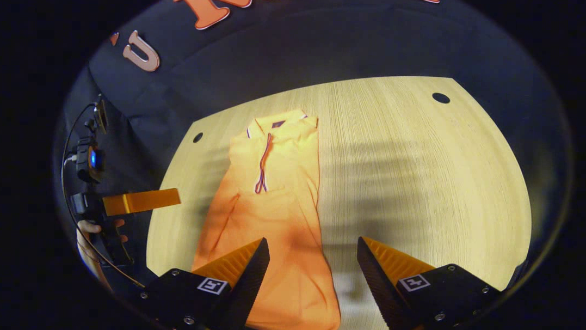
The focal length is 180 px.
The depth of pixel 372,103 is 0.39 metres.
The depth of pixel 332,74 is 0.47 metres.
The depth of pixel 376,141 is 0.32 metres.
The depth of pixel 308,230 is 0.27 metres.
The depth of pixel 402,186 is 0.25 metres.
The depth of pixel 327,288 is 0.20 metres.
